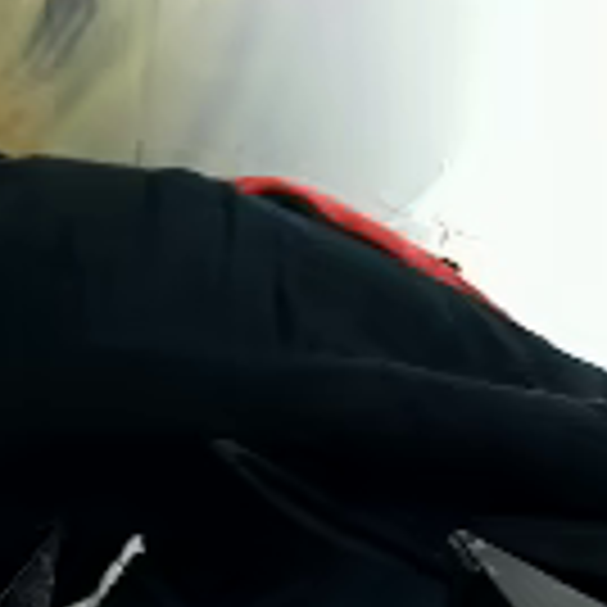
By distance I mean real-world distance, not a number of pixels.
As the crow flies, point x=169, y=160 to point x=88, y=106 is 3 in.
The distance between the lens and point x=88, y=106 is 16 in.
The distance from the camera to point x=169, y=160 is 19 in.
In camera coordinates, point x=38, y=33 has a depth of 14 in.
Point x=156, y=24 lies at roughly 16 in from the camera.
